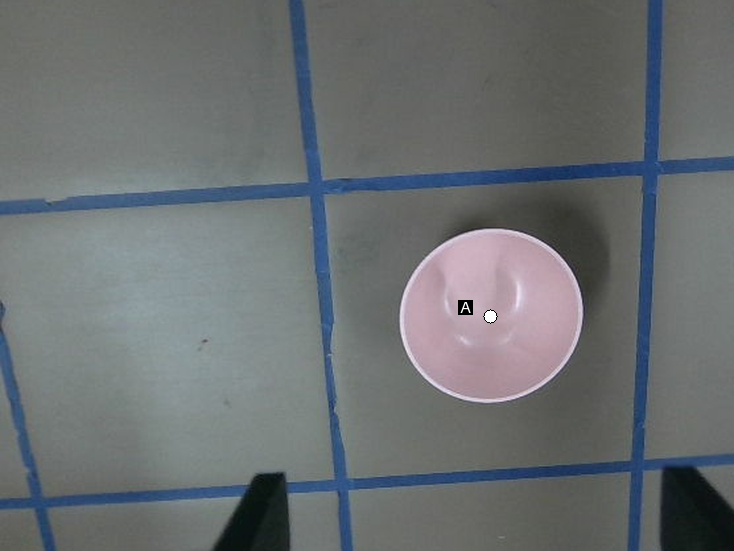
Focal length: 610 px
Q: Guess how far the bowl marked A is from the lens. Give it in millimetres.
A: 448 mm
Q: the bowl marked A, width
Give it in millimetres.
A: 119 mm
